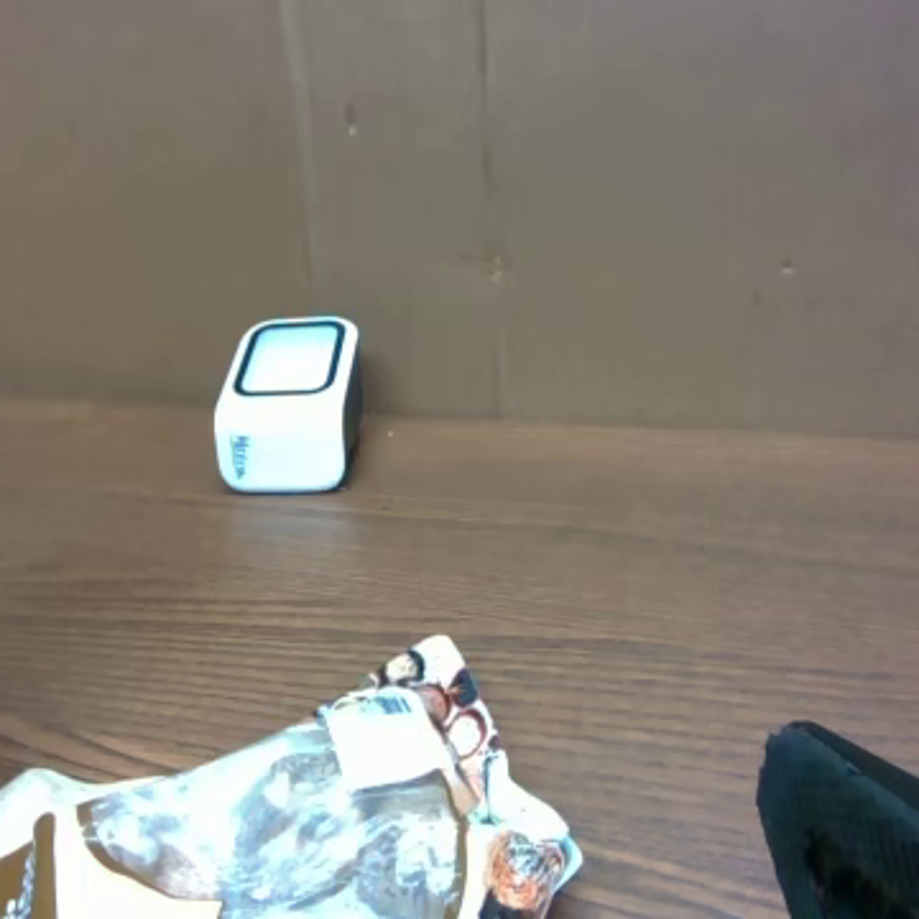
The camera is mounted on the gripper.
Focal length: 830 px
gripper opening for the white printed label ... 37 mm.
